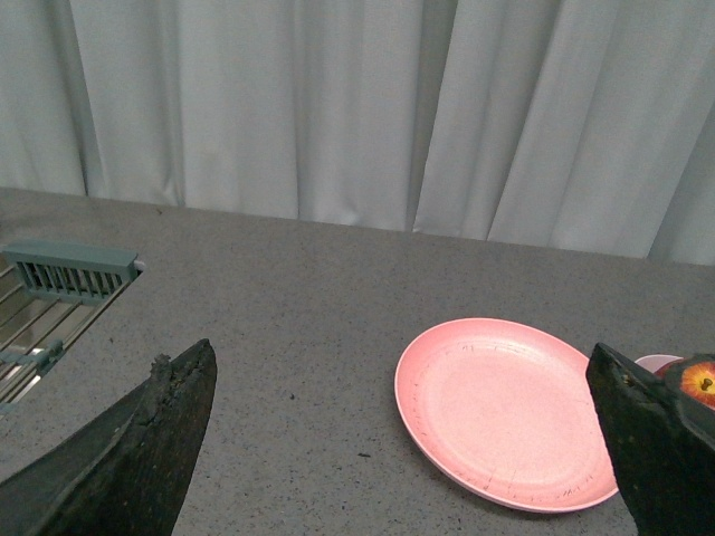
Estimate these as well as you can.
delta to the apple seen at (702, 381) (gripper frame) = right: 30.8 centimeters, down: 22.1 centimeters and forward: 22.3 centimeters
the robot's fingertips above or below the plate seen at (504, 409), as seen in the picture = above
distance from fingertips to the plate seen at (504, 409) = 38.7 centimeters
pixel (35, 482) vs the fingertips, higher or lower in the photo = lower
